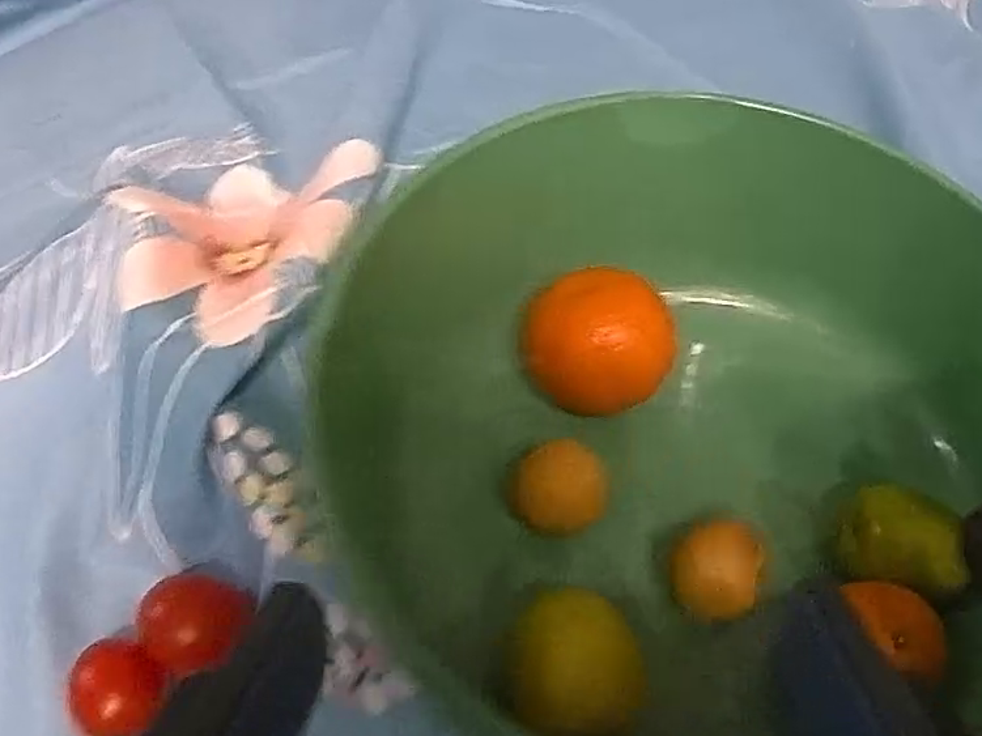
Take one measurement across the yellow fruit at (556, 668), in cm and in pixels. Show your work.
Physical size ≈ 3.1 cm
Edge pixels: (509, 668), (642, 668)
Apparent size = 642 - 509 = 133 px
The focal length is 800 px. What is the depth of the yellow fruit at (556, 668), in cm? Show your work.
Distance = focal length * physical size / apparent size = 800 * 3.1 / 133 = 18.6 cm
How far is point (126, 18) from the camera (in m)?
0.374
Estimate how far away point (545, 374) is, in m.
0.237
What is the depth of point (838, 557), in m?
0.219
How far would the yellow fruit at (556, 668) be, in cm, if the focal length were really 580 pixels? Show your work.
Distance = focal length * physical size / apparent size = 580 * 3.1 / 133 = 13.5 cm
